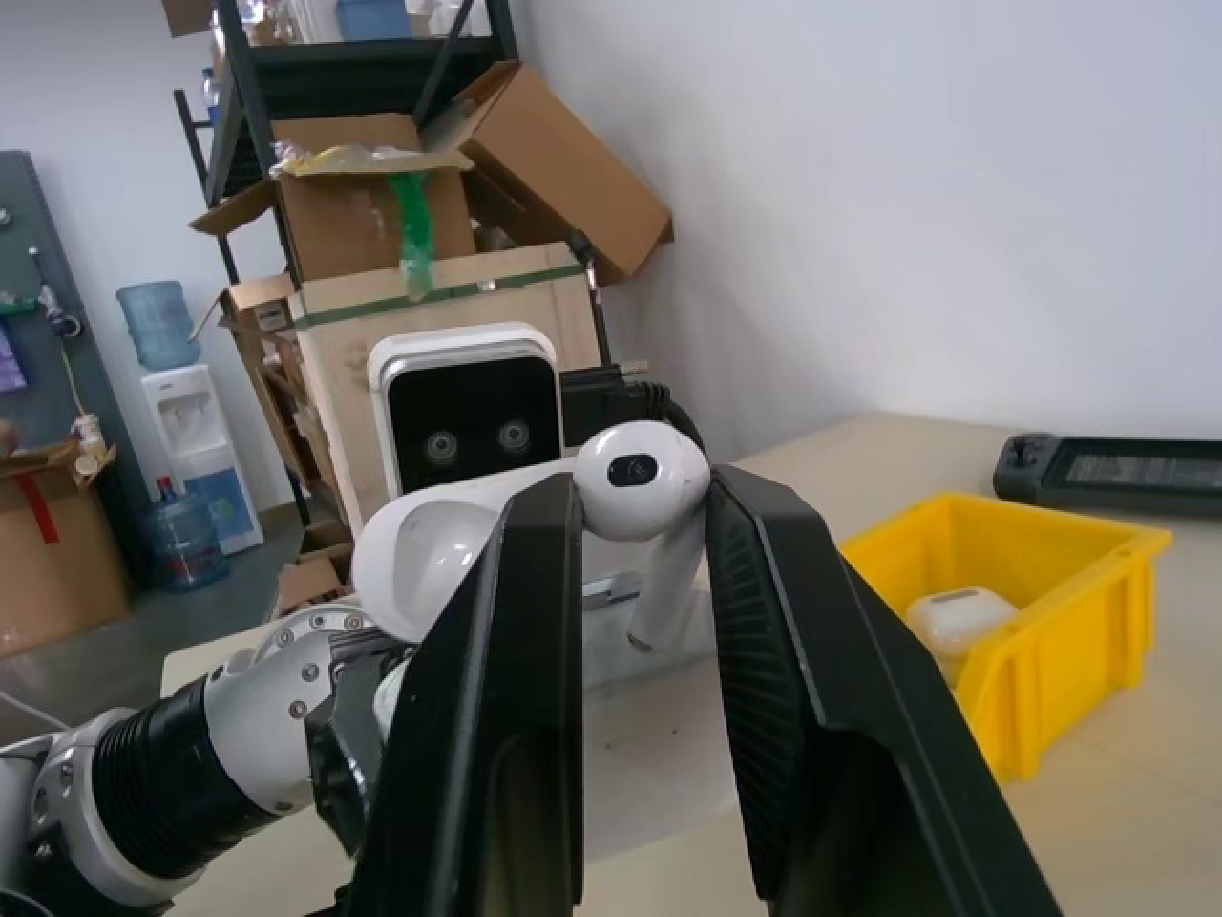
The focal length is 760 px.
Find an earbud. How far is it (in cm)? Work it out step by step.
Pixel: (642, 476)
Opposite edges: (628, 422), (657, 533)
Size in the image = sqrt((657 - 628)^2 + (533 - 422)^2) = 115 px
Actual size: about 1.5 cm
Distance from the camera = focal length * actual size / size in the image = 760 * 1.5 / 115 = 9.9 cm
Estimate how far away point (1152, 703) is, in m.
0.357
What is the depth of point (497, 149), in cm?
107.0
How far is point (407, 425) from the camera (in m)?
0.185
